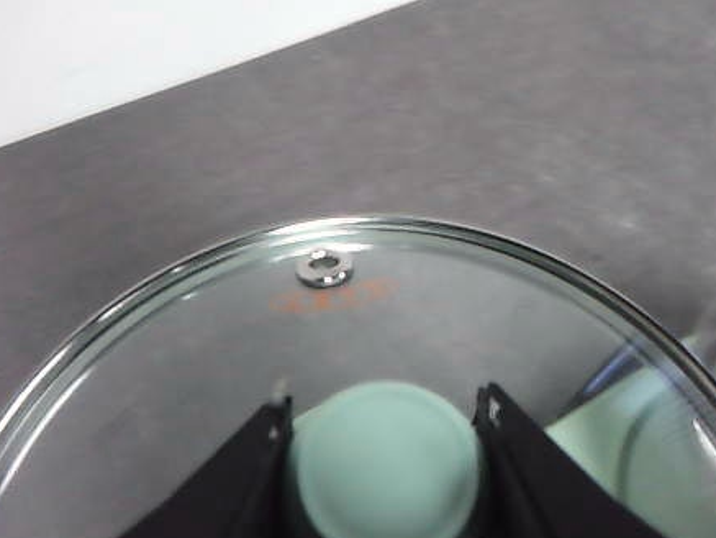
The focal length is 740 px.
the depth at the spot at pixel x=48, y=332?
Answer:
0.438 meters
distance from camera to the spot at pixel x=131, y=517?
Answer:
0.146 meters
Let me know the depth of the spot at pixel x=323, y=533.
Answer:
0.098 meters
i need the depth for the spot at pixel x=126, y=458
Answer:
0.149 meters
I'd like the distance from the camera to the spot at pixel x=561, y=248.
Answer:
0.476 meters
What distance separates the spot at pixel x=552, y=145 from the camera?
Answer:
0.531 meters
Need depth of the spot at pixel x=705, y=33 from the camera.
Answer:
0.612 meters
